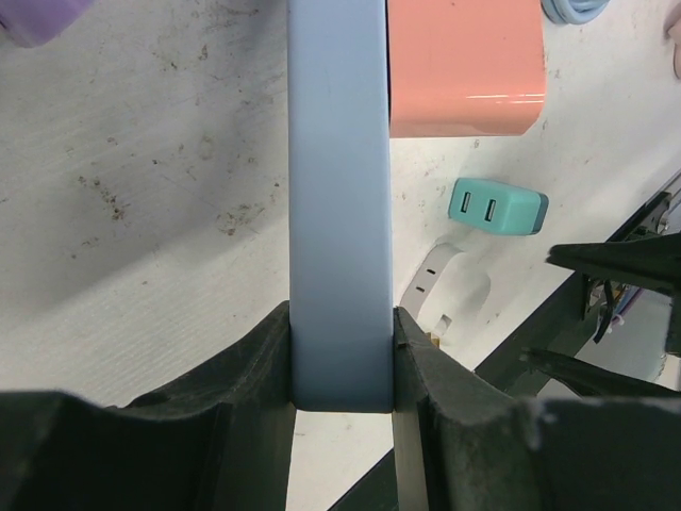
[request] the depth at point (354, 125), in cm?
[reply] 11.9cm.
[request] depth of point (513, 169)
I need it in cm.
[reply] 31.6cm.
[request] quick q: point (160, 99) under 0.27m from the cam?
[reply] Yes.
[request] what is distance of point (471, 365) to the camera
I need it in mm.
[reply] 376mm.
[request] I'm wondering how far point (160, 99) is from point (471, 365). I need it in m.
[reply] 0.310m.
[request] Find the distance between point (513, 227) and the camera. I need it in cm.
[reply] 26.0cm.
